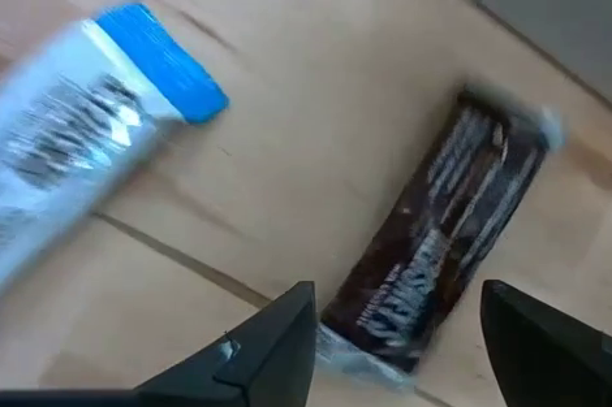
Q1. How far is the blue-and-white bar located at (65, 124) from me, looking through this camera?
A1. Approximately 3.8 inches.

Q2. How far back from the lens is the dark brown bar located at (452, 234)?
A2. Approximately 4.3 inches.

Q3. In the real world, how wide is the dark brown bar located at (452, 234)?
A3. Approximately 1.1 inches.

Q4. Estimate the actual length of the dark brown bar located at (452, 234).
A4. Approximately 3.4 inches.

